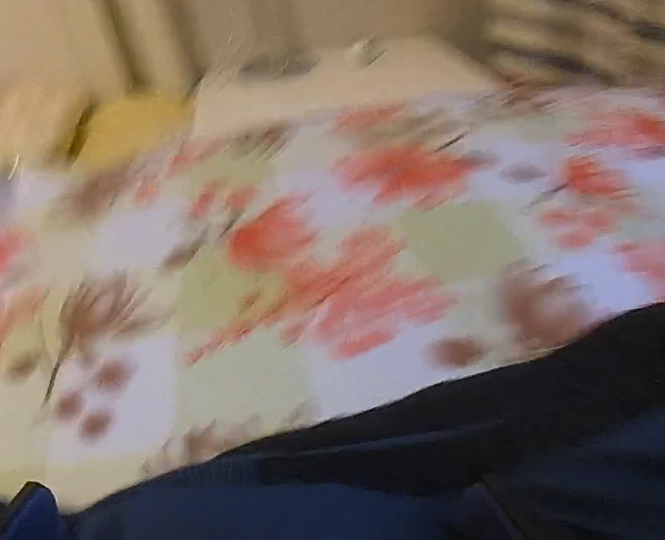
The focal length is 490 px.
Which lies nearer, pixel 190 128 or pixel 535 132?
pixel 535 132

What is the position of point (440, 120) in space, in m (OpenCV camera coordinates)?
(0.079, -0.108, 0.335)

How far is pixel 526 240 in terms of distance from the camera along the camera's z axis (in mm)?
234

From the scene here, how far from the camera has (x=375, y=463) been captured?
0.354 ft

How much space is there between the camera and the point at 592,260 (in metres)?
0.219

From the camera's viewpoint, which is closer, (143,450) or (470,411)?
(470,411)

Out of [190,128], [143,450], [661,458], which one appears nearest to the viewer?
[661,458]

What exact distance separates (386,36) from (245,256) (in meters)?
0.912

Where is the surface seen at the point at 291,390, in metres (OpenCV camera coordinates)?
(-0.015, 0.046, 0.183)

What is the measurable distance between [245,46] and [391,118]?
0.740 metres

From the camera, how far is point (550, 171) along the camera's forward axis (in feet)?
0.916

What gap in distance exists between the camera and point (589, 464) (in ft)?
0.354

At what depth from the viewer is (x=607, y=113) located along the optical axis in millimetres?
339

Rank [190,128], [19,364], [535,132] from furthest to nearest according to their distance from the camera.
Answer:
[190,128] > [535,132] > [19,364]

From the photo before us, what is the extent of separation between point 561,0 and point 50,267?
0.829 meters

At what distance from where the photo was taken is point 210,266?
0.243m

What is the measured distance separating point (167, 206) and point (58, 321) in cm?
10.0

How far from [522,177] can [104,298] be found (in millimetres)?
246

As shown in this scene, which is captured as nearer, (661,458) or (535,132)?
(661,458)

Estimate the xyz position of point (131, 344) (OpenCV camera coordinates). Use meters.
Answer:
(-0.091, 0.033, 0.208)

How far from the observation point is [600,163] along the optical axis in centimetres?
28.3

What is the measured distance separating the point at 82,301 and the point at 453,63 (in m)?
0.802

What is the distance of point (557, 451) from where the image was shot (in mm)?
112
